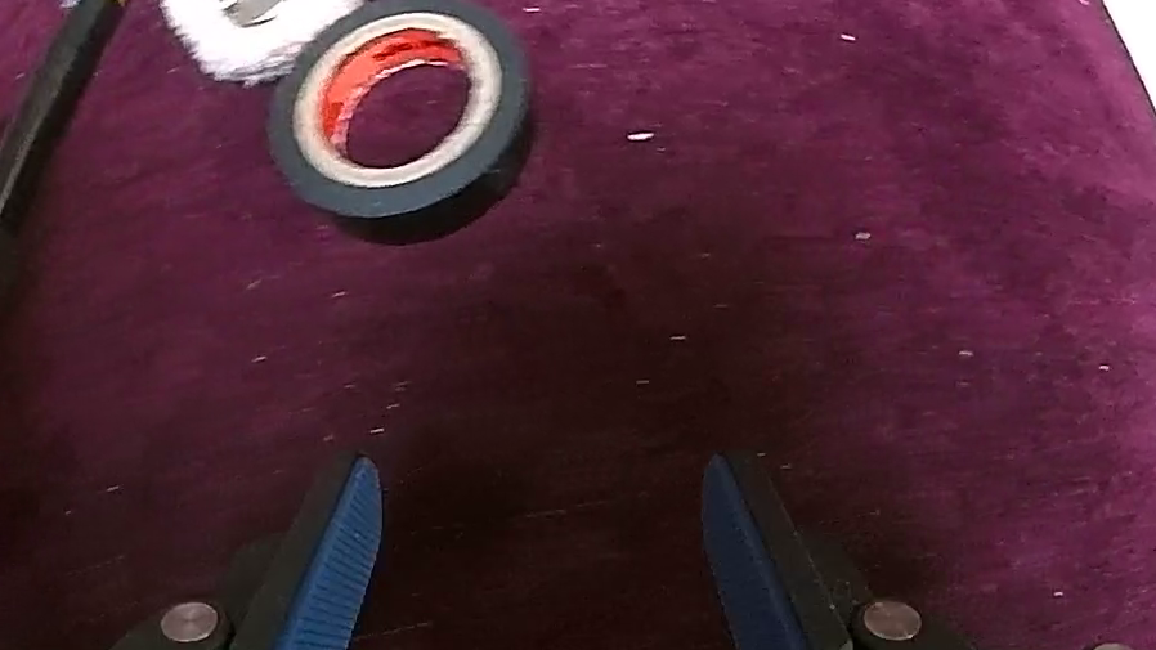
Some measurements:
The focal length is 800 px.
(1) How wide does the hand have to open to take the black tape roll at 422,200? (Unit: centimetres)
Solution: roughly 6.0 cm
